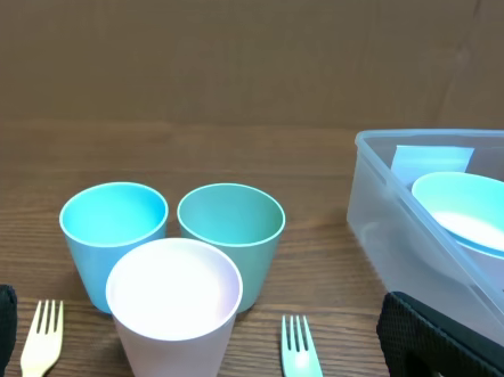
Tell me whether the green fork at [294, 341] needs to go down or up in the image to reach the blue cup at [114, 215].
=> up
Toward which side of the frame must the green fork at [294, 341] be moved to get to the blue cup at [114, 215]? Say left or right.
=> left
